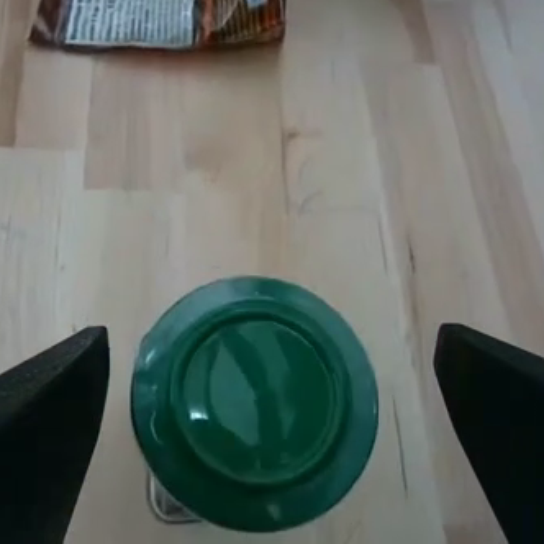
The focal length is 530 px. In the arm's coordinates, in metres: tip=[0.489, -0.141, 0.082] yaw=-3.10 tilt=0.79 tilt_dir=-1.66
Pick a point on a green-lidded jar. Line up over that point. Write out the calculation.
Green-lidded jar: pixel (256, 387)
Going straight down, the gripper lands at: (274, 346)
Offset right in the image ≈ -0.006 m
Offset up in the image ≈ -0.011 m
Image right, in the arm's axes = (cos(yaw), sin(yaw)) = (cos(-3.10), sin(-3.10)) = (-0.999, -0.042)
Image up, in the arm's axes = (-sin(yaw), cos(yaw)) = (0.042, -0.999)
Move = offset right · image right + offset up · image up = -0.006 · (-0.999, -0.042) + (-0.011) · (0.042, -0.999) = (0.006, 0.011) m
Goal = tip + move = (0.489, -0.141) + (0.006, 0.011) = (0.495, -0.130) m
Distance to move = √(0.006² + 0.011²) = 0.013 m
Lined up before moving (within 0.02 m)? 0.013 < 0.02, so yes
